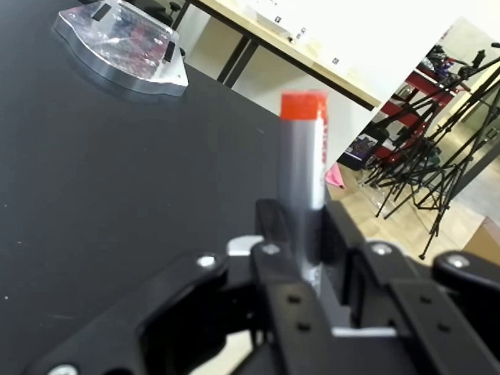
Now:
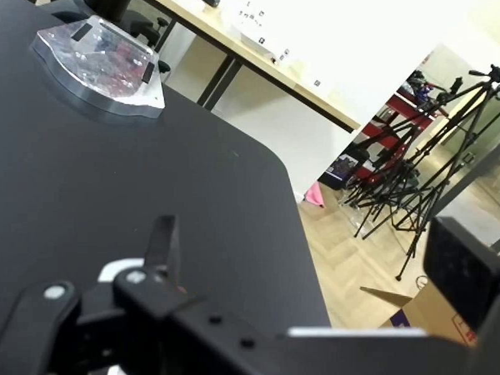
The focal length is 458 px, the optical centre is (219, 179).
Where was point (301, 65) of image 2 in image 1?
[318, 44]
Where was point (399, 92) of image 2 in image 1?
[418, 68]
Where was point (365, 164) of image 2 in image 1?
[385, 143]
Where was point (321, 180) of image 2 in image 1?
[340, 161]
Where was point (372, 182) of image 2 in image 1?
[392, 162]
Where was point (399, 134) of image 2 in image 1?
[419, 112]
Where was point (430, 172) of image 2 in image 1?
[452, 150]
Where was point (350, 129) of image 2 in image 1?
[370, 107]
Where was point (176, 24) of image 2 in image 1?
[190, 7]
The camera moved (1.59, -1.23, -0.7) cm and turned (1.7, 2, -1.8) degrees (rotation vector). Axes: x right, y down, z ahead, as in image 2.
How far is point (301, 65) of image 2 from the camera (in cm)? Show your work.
Same point in image 1: (318, 44)
Lens distortion: small
Without the rotation = (318, 44) rotated by (-1.7, -2, 1.8) degrees = (305, 62)
Shift in x = 305 - 301 = 4 px, too small to triangulate
Depth ≈ 207.2 cm
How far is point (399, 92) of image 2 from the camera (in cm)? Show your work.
Same point in image 1: (418, 68)
Lens distortion: small
Without the rotation = (418, 68) rotated by (-1.7, -2, 1.8) degrees = (401, 90)
Shift in x = 401 - 399 = 2 px, too small to triangulate
Depth ≈ 301.6 cm
